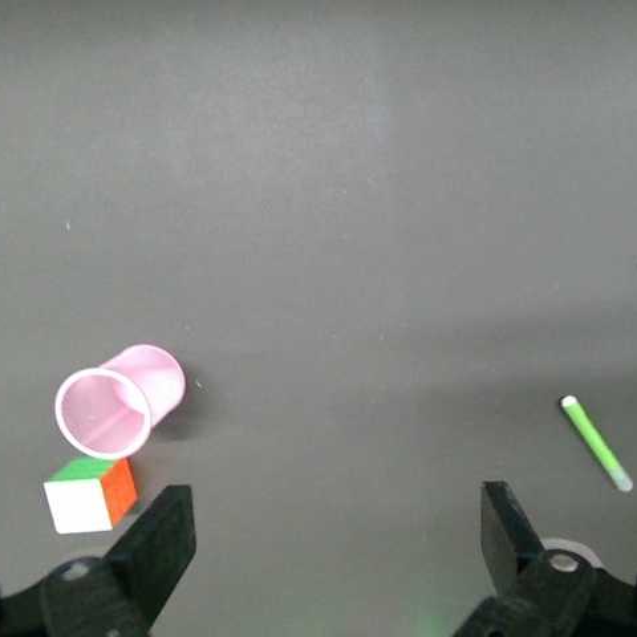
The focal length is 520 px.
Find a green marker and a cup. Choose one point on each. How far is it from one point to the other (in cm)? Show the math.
Green marker: at (572, 405), depth ≈ 54.4 cm
Cup: at (109, 405), depth ≈ 52.1 cm
Gap across the image ≈ 48.0 cm
Depth gap = 54.4 - 52.1 = 2.3 cm
Total distance = sqrt(gap across the image^2 + depth gap^2) = sqrt(48.0^2 + 2.3^2) = 48.1 cm
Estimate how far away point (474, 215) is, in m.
0.512
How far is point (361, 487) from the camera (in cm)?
58.7
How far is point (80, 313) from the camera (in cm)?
54.7
